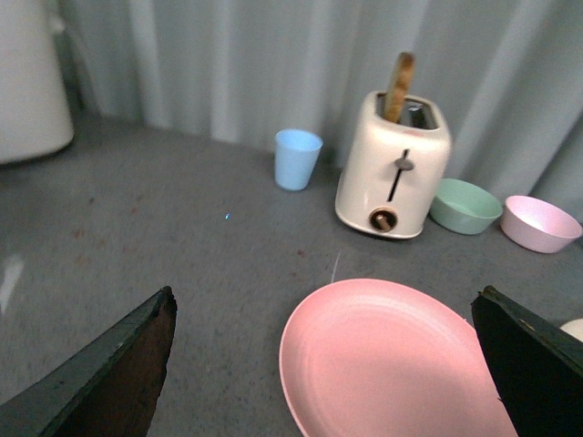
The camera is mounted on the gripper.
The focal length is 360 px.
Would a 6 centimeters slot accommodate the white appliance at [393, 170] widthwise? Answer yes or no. No.
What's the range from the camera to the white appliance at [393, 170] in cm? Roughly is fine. 48
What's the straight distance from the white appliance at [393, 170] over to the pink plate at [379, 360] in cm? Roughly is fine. 24
